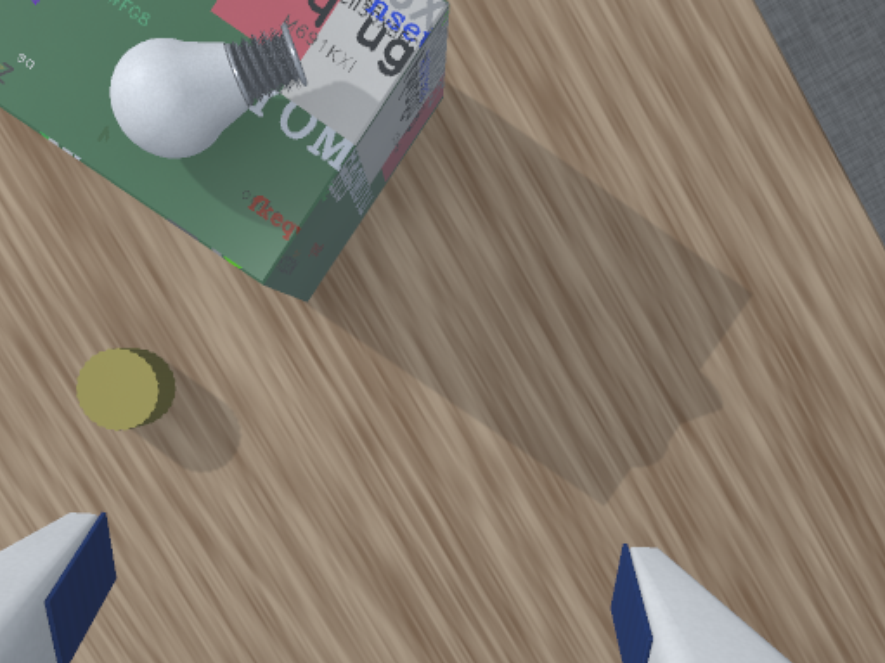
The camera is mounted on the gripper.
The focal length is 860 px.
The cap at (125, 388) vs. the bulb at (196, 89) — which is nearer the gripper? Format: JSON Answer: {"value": "bulb"}
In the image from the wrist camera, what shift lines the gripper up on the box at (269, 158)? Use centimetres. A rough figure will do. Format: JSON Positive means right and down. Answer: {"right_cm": -4, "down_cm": -3}
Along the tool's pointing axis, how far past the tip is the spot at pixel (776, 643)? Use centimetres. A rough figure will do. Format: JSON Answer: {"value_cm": 17}
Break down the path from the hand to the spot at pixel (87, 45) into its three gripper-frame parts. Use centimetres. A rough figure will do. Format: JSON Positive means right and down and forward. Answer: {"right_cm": -9, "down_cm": -6, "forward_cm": 15}
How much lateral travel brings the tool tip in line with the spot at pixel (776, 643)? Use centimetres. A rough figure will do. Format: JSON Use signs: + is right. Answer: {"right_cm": 15}
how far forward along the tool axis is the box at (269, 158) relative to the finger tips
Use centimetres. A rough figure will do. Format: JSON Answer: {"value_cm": 14}
